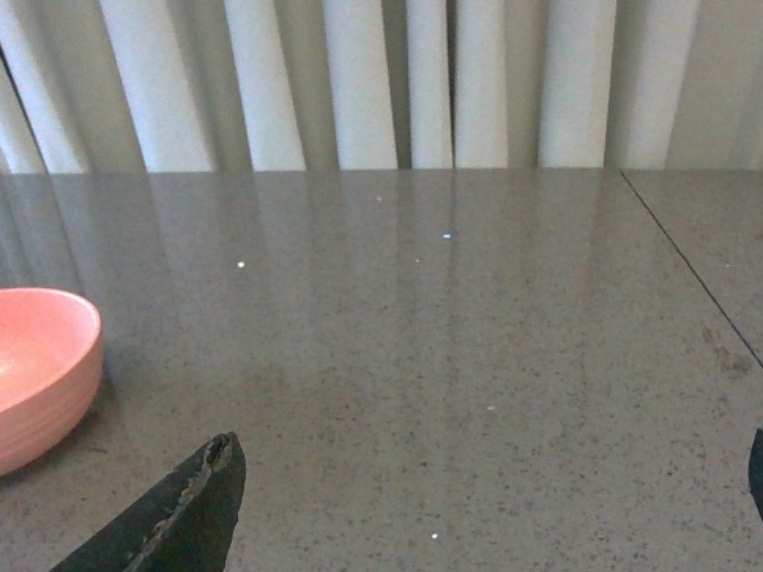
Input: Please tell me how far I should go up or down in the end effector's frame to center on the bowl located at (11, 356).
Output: 0.145 meters down.
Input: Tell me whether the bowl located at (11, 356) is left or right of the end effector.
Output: Left.
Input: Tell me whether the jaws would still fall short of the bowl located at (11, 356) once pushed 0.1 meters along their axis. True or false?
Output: True.
